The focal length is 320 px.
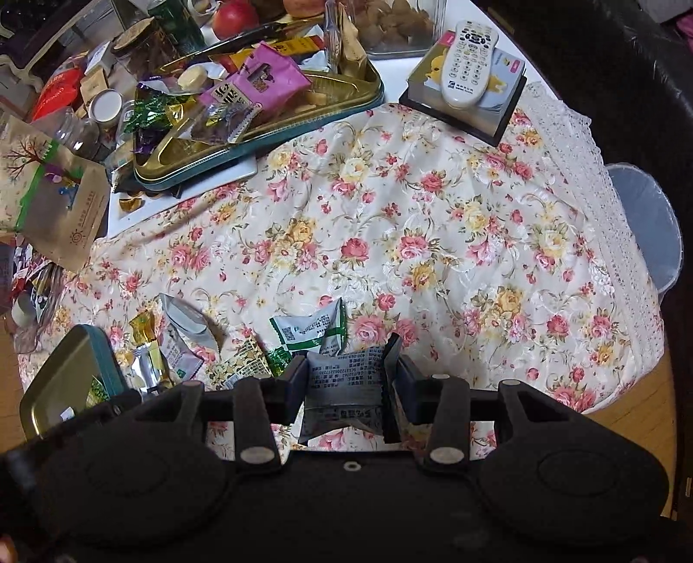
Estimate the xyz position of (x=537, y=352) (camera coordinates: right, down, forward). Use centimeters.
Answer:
(17.2, 6.4, 26.4)

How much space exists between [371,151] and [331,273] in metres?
0.13

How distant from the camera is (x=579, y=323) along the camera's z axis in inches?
10.34

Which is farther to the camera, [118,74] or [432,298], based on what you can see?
[118,74]

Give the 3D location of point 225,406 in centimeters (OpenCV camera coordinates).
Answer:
(-3.8, 3.6, 8.5)

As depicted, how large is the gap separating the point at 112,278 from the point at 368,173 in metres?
0.33

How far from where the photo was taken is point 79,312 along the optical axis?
1.026 feet

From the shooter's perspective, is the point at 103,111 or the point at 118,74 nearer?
the point at 103,111

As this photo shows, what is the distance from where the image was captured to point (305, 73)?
290 mm

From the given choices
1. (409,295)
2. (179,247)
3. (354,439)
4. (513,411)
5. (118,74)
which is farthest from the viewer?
(118,74)

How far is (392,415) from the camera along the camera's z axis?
12.2 centimetres

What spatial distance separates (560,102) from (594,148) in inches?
2.92

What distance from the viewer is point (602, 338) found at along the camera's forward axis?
0.837ft

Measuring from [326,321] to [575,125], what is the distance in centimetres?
37.8

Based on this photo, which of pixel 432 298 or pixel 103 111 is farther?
pixel 103 111

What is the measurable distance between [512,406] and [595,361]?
27.5cm

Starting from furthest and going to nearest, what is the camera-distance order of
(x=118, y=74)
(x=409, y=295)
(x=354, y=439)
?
(x=118, y=74) > (x=409, y=295) > (x=354, y=439)

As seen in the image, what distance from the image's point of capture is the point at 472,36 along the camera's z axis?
275 mm

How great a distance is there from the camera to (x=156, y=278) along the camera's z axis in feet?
1.04

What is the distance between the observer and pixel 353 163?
1.019ft

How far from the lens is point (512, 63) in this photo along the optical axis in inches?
11.37

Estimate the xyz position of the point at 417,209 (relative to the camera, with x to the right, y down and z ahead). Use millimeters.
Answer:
(61, -73, 303)

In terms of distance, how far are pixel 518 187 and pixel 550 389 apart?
0.671 feet
